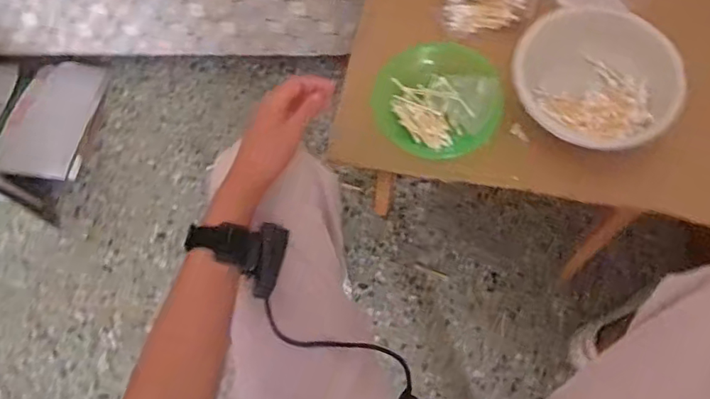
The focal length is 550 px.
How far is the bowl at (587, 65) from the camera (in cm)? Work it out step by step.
Opposite edges: (511, 78), (685, 78)
Actual size ≈ 22.5 cm
Size in pixels = 685 − 511 = 174 px
Distance from the camera = focal length × actual size / size in pixels = 550 × 22.5 / 174 = 71.1 cm
